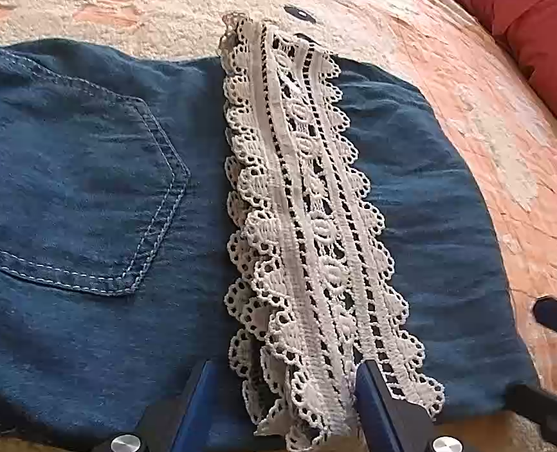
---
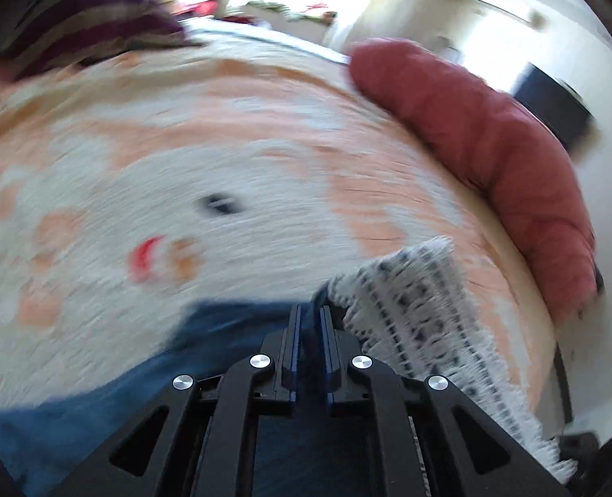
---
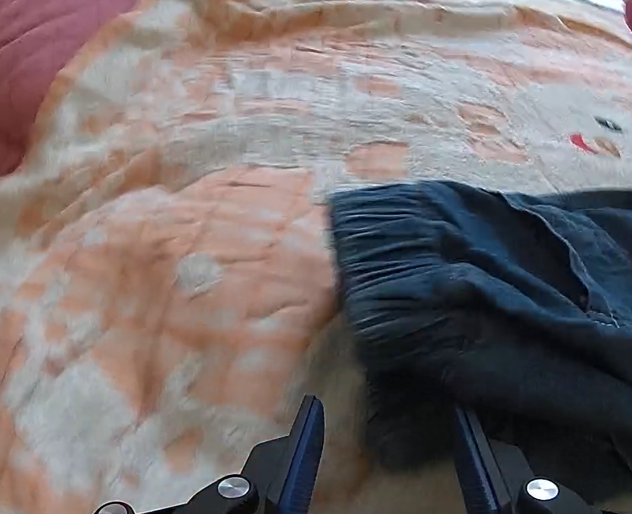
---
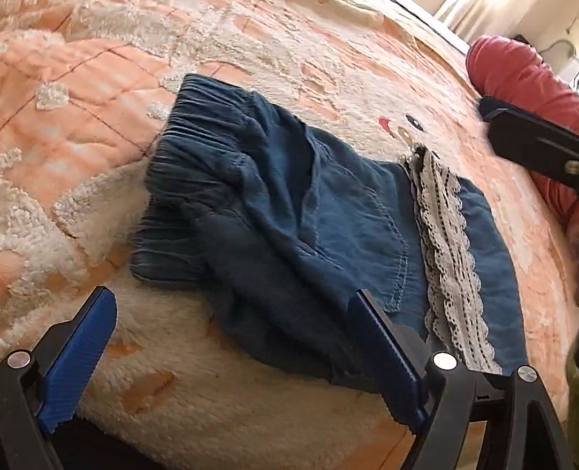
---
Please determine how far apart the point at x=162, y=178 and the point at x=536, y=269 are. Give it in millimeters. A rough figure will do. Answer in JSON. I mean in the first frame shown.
{"answer_mm": 276}
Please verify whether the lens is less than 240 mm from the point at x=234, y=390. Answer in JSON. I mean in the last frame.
{"answer": true}
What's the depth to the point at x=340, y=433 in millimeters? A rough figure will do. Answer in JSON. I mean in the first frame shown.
{"answer_mm": 103}
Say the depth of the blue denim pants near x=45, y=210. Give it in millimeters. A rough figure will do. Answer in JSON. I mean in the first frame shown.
{"answer_mm": 123}
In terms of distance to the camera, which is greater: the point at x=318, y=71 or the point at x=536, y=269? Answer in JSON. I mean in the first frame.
{"answer": "point at x=536, y=269"}
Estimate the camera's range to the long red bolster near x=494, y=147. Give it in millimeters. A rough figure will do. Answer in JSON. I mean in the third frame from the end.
{"answer_mm": 434}
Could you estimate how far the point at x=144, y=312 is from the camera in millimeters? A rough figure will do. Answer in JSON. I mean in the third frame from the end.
{"answer_mm": 127}
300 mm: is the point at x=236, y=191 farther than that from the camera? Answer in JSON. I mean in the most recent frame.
{"answer": false}
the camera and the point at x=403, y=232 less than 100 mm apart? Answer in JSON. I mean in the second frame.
{"answer": false}
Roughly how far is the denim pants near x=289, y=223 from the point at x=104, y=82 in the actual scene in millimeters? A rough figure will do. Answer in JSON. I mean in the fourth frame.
{"answer_mm": 162}
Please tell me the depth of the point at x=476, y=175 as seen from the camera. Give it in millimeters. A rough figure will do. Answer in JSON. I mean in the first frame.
{"answer_mm": 303}
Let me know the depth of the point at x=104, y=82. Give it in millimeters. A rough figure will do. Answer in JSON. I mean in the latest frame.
{"answer_mm": 178}
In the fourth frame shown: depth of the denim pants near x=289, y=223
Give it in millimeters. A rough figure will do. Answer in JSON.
{"answer_mm": 134}
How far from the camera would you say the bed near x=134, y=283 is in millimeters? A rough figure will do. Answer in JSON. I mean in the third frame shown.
{"answer_mm": 200}
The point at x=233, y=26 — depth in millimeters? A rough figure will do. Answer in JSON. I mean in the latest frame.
{"answer_mm": 316}
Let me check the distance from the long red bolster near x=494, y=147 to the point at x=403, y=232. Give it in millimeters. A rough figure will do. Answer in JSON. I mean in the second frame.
{"answer_mm": 427}
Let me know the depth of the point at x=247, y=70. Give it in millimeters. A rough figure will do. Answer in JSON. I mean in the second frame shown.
{"answer_mm": 399}
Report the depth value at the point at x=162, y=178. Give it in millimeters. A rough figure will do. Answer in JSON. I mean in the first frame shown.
{"answer_mm": 152}
